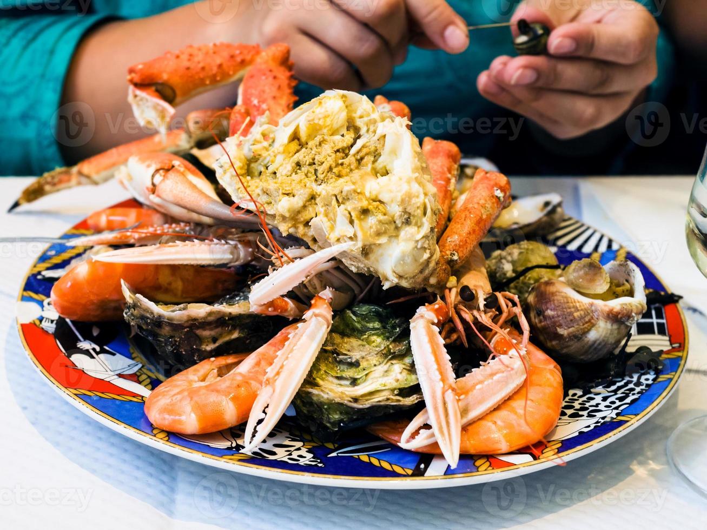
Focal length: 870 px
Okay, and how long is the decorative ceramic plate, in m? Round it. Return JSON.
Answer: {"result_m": 0.27}
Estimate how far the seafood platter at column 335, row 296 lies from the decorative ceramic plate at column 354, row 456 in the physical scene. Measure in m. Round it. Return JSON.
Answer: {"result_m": 0.08}
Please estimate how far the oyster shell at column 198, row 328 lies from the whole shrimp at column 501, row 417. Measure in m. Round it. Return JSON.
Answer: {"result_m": 0.14}
